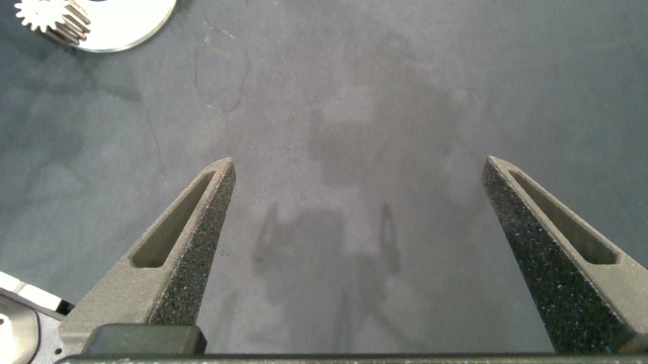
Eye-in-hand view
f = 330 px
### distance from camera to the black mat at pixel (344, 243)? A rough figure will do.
about 298 mm

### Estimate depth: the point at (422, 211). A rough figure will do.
about 304 mm

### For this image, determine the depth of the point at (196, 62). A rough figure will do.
about 301 mm

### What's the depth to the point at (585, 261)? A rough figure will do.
about 78 mm

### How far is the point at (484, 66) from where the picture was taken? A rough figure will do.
about 316 mm

